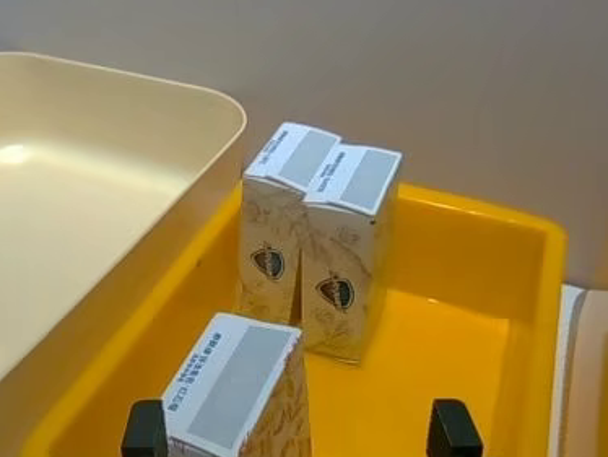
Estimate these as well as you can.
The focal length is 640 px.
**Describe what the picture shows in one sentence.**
Three small patterned cartons with white and grey tops sit in a yellow bin beside a cream-coloured bin, with two dark gripper fingers at the bottom edge.

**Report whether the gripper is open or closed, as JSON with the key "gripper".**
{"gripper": "open"}

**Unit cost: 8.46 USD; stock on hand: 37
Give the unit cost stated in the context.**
8.46 USD

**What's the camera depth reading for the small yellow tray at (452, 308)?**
Roughly 15.6 inches.

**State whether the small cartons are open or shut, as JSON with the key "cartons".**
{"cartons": "shut"}

